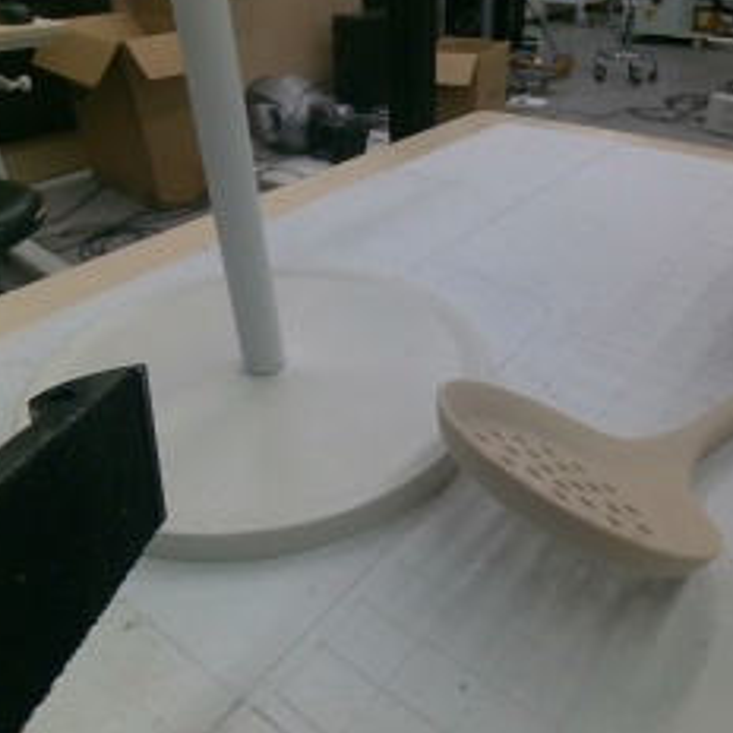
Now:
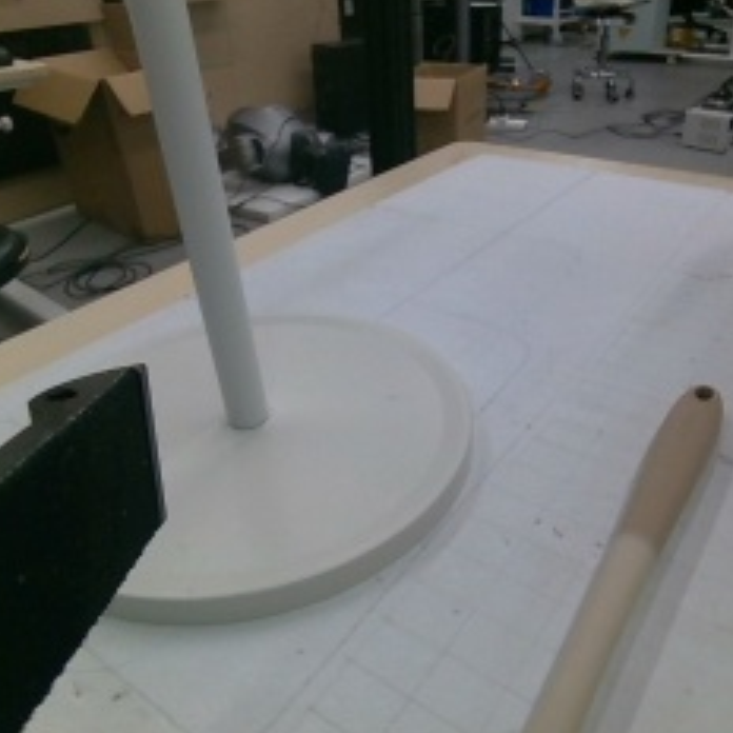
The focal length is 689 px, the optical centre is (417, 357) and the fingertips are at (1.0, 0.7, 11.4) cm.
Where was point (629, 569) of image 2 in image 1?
[644, 528]
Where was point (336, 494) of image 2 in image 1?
[351, 441]
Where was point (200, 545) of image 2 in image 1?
[212, 483]
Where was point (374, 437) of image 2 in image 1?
[391, 388]
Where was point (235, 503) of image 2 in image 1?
[249, 446]
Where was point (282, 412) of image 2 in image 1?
[299, 360]
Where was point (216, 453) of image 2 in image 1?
[231, 397]
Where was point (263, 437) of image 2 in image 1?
[279, 384]
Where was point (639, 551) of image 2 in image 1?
[655, 509]
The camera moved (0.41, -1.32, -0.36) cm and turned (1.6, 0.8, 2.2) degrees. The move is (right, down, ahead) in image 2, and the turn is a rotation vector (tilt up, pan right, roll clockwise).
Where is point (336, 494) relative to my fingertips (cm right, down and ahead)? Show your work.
Same point in image 1: (351, 441)
Lens distortion: small
Corrected for the turn = (351, 441) rotated by (-1.6, -0.8, -2.2) degrees = (345, 463)
Disparity in y = 463 - 494 = -31 px
Pixels from centre = 463 - 357 = 106 px
Depth = (focal length × move down - pixels from centre × move ahead) / disparity = (689 × (-1.32) - 106 × (-0.36)) / (-31) = (-909.48 - (-38.16)) / (-31) = -871.32 / (-31) = 28.1 cm
Right of the camera = (x - centre x) × depth / focal length = (336 - 417) × 28.1 / 689 = -3.3 cm
Down from the camera = (y - centre y) × depth / focal length = (494 - 357) × 28.1 / 689 = 5.6 cm
Offset = (right, down, depth) - fingertips = (-3.3, 5.6, 28.1) - (1.0, 0.7, 11.4) = (-4.3, 4.9, 16.7) cm
Between the fingers? no
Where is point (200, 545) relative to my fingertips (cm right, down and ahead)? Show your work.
Same point in image 1: (212, 483)
Lens distortion: small
Corrected for the turn = (212, 483) rotated by (-1.6, -0.8, -2.2) degrees = (206, 512)
Disparity in y = 512 - 545 = -33 px
Pixels from centre = 512 - 357 = 155 px
Depth = (focal length × move down - pixels from centre × move ahead) / disparity = (689 × (-1.32) - 155 × (-0.36)) / (-33) = (-909.48 - (-55.8)) / (-33) = -853.68 / (-33) = 25.9 cm
Right of the camera = (x - centre x) × depth / focal length = (200 - 417) × 25.9 / 689 = -8.2 cm
Down from the camera = (y - centre y) × depth / focal length = (545 - 357) × 25.9 / 689 = 7.1 cm
Offset = (right, down, depth) - fingertips = (-8.2, 7.1, 25.9) - (1.0, 0.7, 11.4) = (-9.2, 6.4, 14.5) cm
Between the fingers? no
